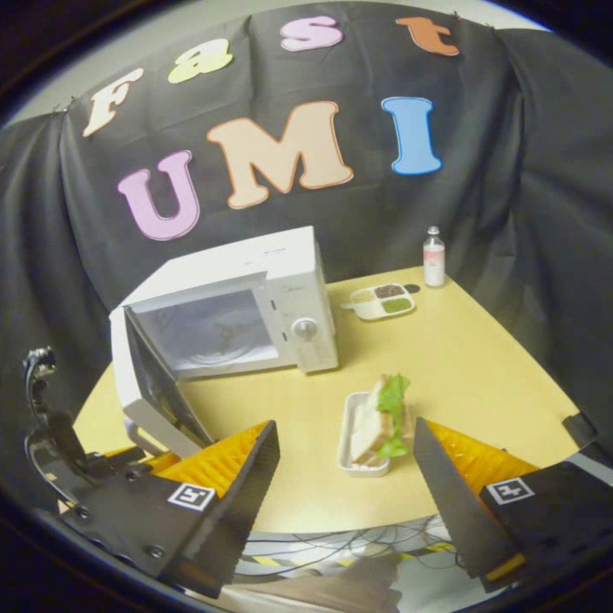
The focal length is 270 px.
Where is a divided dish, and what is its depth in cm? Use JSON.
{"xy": [378, 300], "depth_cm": 73.5}
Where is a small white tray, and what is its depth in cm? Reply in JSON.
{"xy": [344, 443], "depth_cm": 37.0}
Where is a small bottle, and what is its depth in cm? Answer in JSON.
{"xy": [432, 257], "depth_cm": 71.1}
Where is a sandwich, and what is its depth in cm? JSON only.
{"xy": [380, 416], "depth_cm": 30.6}
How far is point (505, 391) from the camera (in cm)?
41.3
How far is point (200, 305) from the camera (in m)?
0.708
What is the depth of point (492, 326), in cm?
57.0
